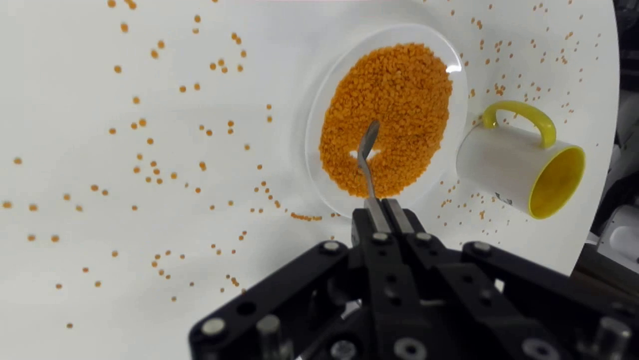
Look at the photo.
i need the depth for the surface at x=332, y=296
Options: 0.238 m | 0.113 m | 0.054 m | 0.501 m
0.113 m
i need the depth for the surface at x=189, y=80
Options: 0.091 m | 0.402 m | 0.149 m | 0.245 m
0.245 m
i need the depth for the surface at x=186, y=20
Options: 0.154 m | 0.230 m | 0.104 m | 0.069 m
0.230 m
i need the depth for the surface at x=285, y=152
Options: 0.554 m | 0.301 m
0.301 m
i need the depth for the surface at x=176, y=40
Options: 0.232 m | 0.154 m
0.232 m
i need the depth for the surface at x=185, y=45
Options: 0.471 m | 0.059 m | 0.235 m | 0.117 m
0.235 m
